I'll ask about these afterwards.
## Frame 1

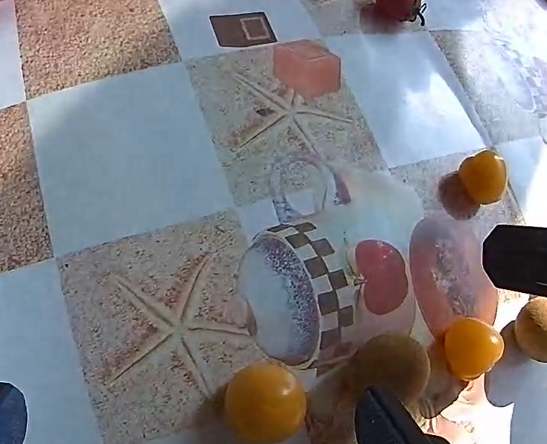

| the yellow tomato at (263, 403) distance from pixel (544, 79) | 24 cm |
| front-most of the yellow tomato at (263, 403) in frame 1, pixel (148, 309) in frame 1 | The yellow tomato at (263, 403) in frame 1 |
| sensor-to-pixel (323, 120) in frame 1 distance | 18 cm |
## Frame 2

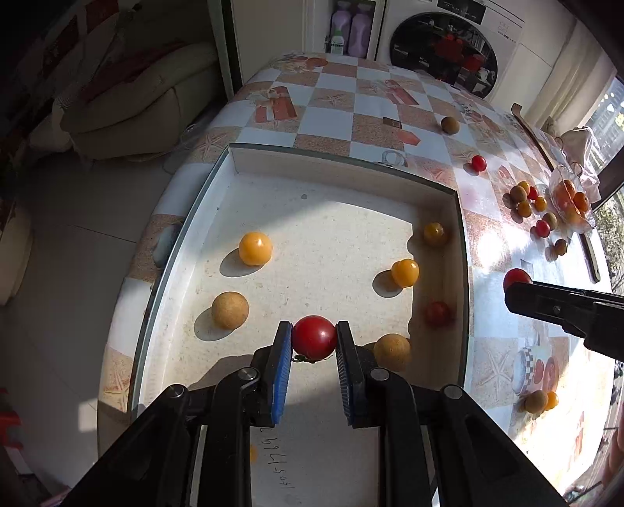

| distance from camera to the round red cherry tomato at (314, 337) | 11 cm |
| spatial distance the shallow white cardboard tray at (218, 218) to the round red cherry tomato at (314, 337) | 14 cm |
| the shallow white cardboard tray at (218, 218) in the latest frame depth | 19 cm |
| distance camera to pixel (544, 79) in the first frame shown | 23 cm |
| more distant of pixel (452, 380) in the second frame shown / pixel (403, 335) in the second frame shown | Pixel (403, 335) in the second frame shown |
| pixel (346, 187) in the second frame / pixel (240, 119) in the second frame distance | 17 cm |
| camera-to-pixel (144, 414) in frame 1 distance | 13 cm |
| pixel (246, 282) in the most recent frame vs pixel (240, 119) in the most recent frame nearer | Pixel (246, 282) in the most recent frame |
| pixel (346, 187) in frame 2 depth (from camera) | 21 cm |
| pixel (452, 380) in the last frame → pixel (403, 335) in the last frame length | 5 cm |
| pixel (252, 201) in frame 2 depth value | 20 cm |
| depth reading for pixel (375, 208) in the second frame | 21 cm |
